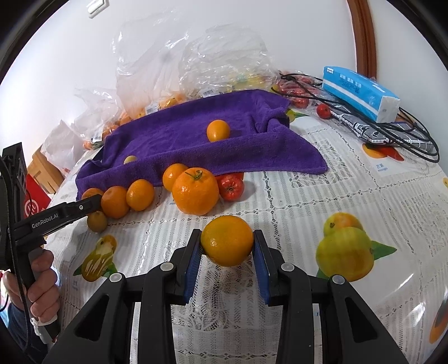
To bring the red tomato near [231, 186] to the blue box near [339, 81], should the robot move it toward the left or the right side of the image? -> right
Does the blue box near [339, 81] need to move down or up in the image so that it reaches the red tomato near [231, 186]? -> down
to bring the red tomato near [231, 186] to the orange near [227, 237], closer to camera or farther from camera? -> closer
